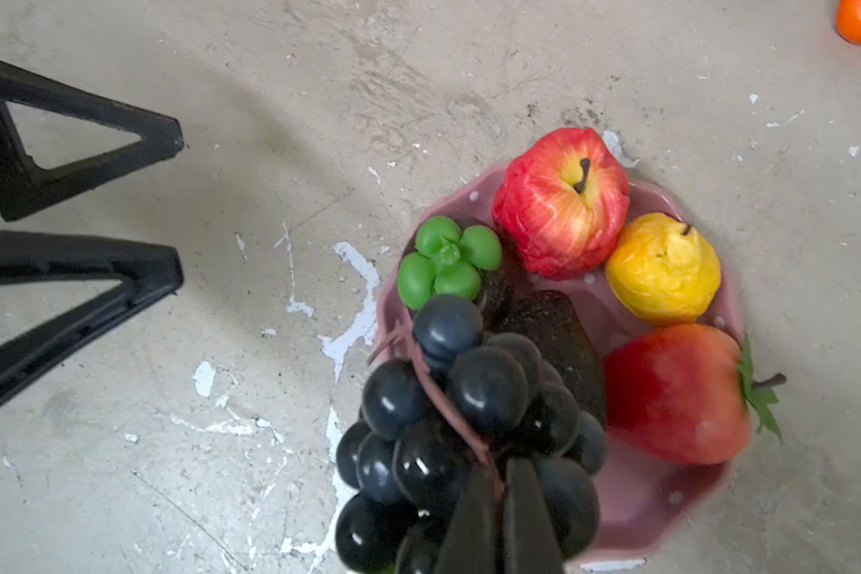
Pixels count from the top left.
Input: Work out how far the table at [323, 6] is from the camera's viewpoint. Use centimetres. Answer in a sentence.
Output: The z-distance from the camera to the table at [323, 6] is 36.4 centimetres.
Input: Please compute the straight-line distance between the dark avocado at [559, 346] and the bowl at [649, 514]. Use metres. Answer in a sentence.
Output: Taking depth into account, the dark avocado at [559, 346] and the bowl at [649, 514] are 0.094 metres apart.
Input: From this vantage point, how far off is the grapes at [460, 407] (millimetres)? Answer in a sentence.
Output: The z-distance from the camera to the grapes at [460, 407] is 102 millimetres.
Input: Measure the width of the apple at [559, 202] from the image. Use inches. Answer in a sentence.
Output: Width-wise, the apple at [559, 202] comes in at 2.5 inches.
